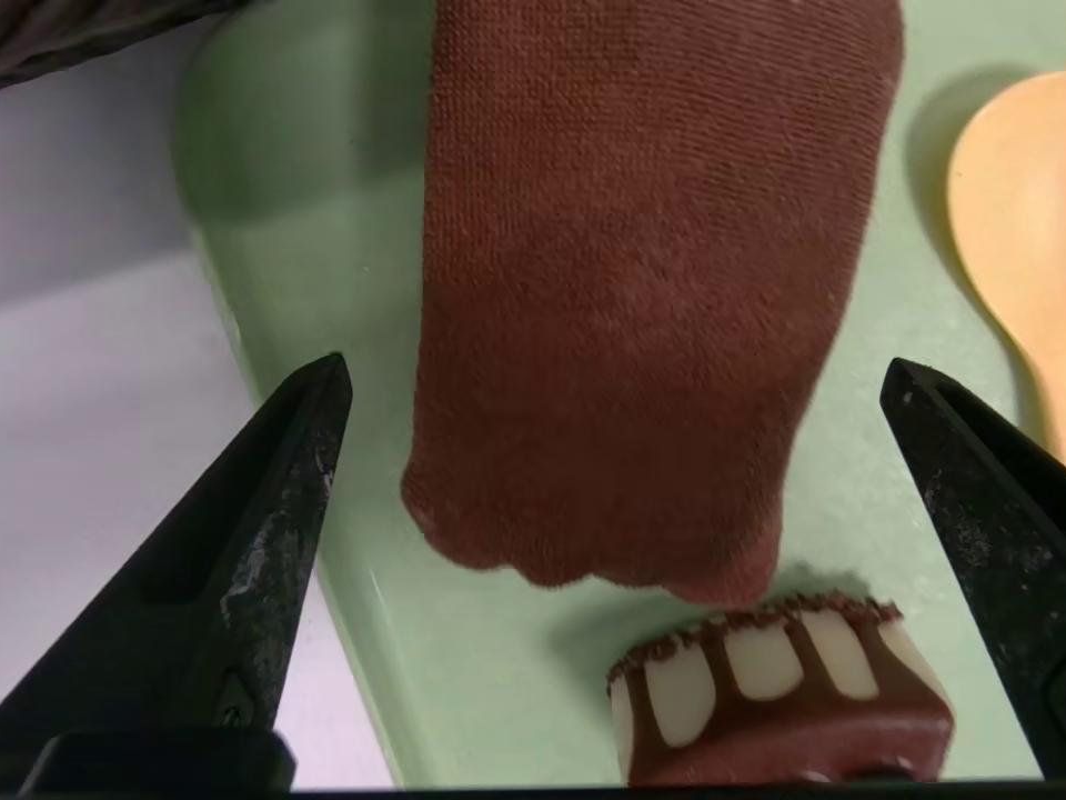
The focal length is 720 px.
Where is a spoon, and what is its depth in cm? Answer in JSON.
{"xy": [1047, 148], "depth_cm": 15.7}
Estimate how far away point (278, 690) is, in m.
0.089
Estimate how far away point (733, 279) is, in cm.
12.5
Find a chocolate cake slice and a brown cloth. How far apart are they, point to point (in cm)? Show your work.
Chocolate cake slice: pixel (781, 696), depth ≈ 15.3 cm
Brown cloth: pixel (657, 129), depth ≈ 11.9 cm
Offset across the image ≈ 11.3 cm
Depth offset = 15.3 - 11.9 = 3.4 cm
Total distance = sqrt(offset across the image^2 + depth offset^2) = sqrt(11.3^2 + 3.4^2) = 11.8 cm
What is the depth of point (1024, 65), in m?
0.162
